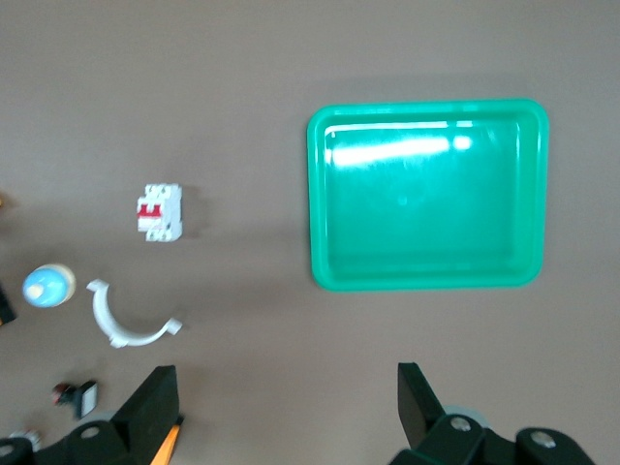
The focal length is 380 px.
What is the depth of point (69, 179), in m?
0.561
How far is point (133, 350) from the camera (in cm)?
59.5
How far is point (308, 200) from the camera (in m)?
0.556
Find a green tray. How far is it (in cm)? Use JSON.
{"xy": [427, 189], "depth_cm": 55.0}
